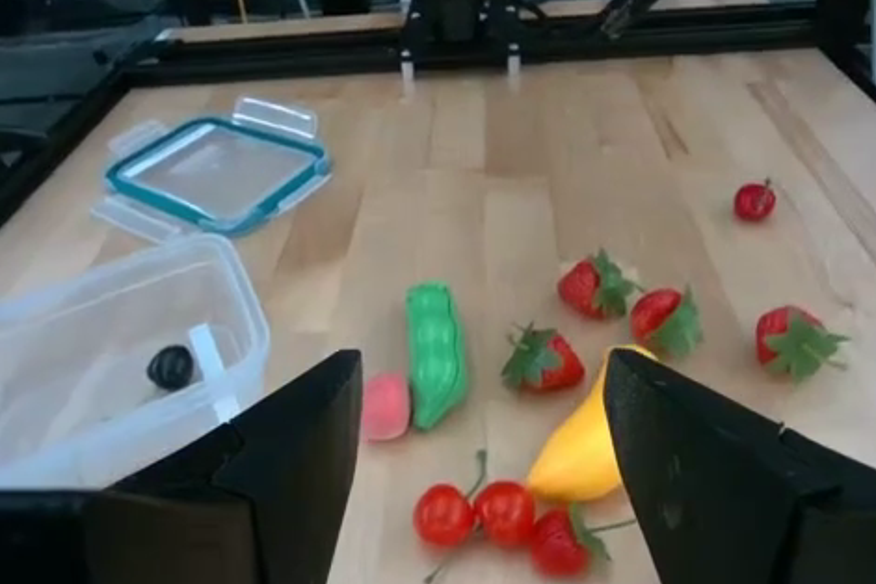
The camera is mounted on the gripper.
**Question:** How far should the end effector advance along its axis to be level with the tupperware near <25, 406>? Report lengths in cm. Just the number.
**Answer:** 19.2

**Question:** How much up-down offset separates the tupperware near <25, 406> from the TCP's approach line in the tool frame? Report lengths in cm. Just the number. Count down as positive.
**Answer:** 12.7

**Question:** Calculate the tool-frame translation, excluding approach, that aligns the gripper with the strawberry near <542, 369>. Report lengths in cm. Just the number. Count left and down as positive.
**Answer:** -4.3, 8.8

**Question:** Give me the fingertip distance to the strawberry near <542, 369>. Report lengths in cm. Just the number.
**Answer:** 19.3

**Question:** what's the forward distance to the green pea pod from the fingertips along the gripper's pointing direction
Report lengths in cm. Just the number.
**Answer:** 19.6

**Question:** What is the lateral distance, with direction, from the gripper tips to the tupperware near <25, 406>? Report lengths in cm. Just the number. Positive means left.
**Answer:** 24.0

